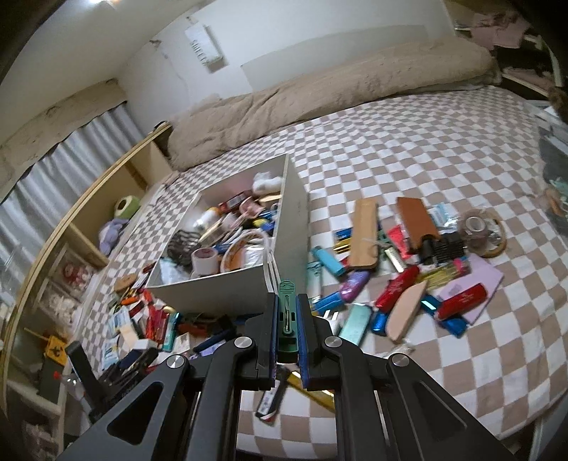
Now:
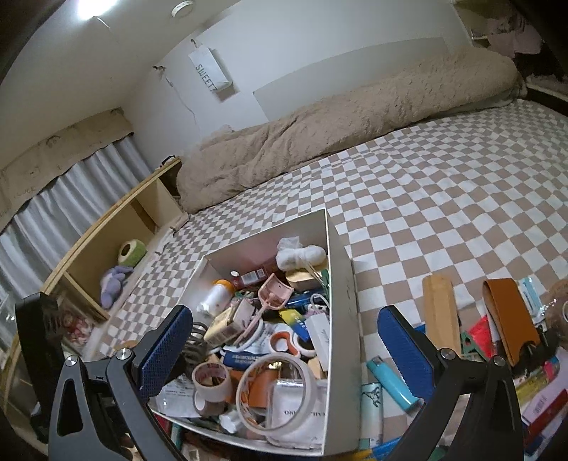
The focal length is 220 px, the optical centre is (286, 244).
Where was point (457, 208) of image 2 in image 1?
[396, 160]
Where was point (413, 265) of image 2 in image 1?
[351, 194]
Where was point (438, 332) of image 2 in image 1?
[360, 230]
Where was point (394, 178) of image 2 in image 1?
[352, 139]
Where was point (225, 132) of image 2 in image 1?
[213, 100]
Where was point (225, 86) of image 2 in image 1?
[216, 59]
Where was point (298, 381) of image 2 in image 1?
[261, 247]
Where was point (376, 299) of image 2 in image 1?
[322, 214]
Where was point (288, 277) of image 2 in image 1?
[261, 199]
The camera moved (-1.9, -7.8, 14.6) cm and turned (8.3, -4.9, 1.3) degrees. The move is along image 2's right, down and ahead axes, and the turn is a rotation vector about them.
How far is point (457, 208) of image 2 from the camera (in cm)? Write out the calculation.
In image 1: (396, 160)
Lens distortion: too large to triangulate
Depth ≈ 31.6 cm
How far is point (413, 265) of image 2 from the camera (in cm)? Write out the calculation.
In image 1: (351, 194)
Lens distortion: too large to triangulate
Depth ≈ 29.7 cm
